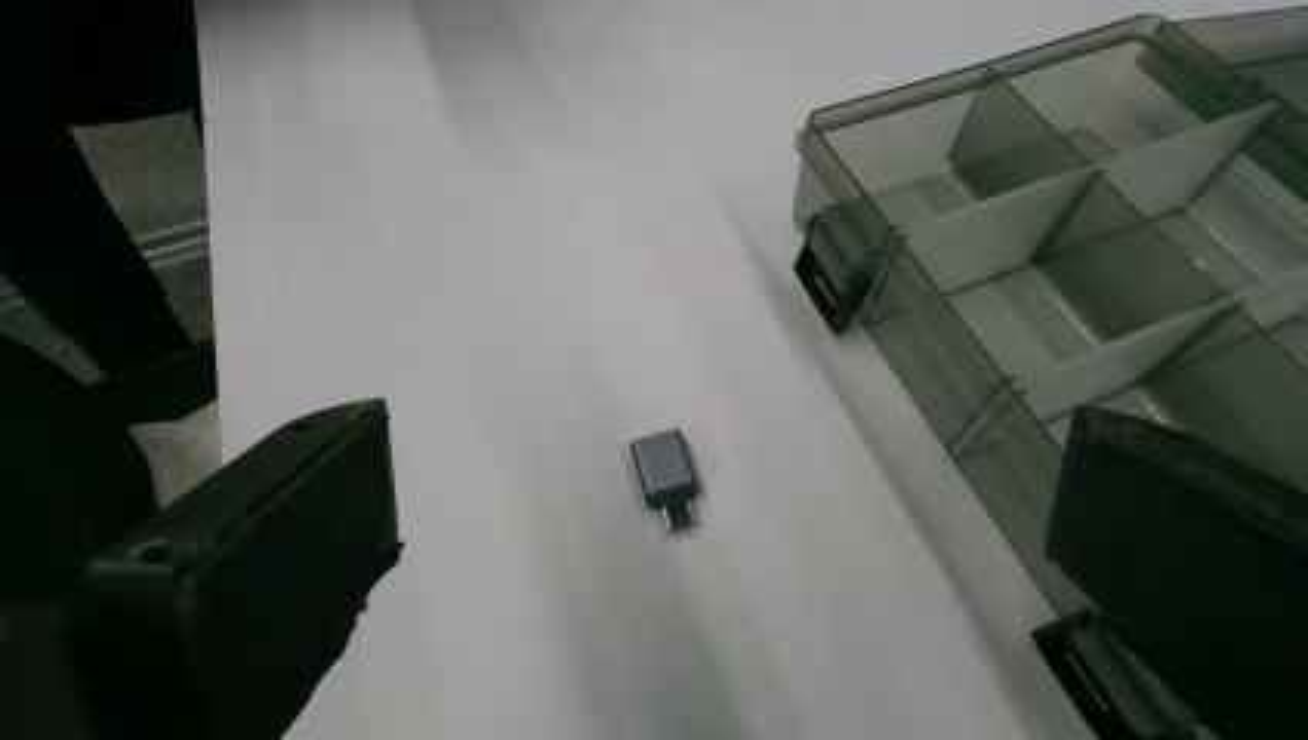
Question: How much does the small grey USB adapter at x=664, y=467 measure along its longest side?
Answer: about 2.5 cm

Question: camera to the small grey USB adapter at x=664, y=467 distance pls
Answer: about 17.9 cm

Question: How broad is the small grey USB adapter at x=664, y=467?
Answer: about 1.5 cm

